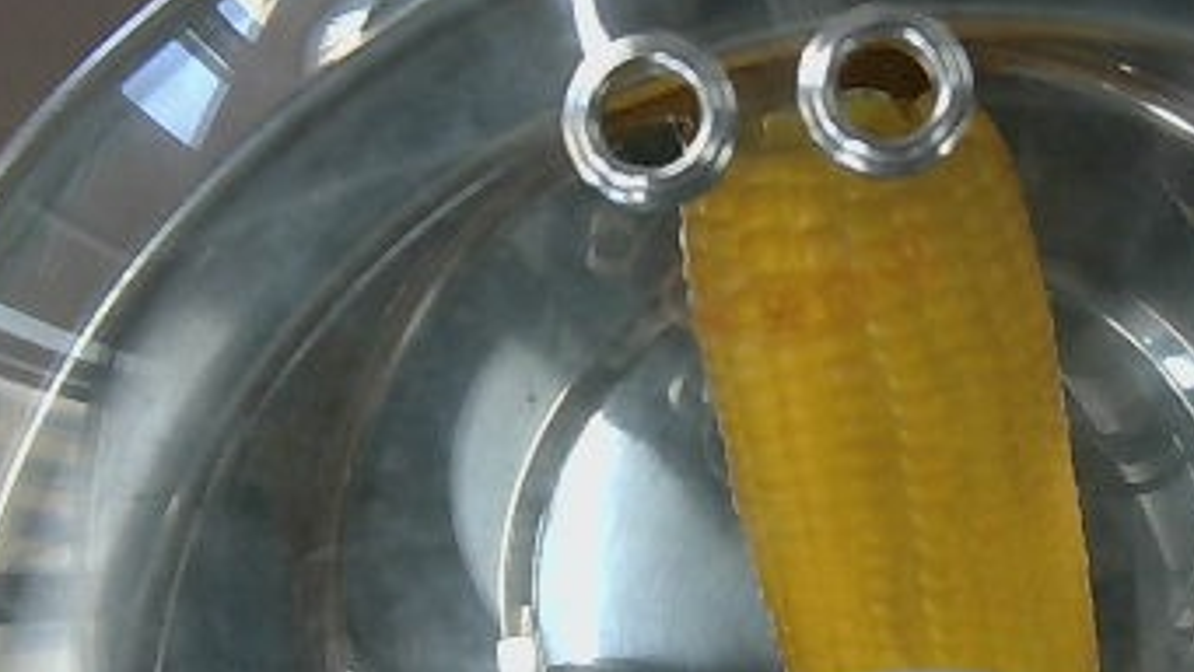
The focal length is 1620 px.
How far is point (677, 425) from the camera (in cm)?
25.9
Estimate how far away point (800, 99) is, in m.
0.188
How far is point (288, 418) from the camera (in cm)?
20.2
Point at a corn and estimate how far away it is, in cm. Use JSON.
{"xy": [905, 439], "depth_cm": 22.3}
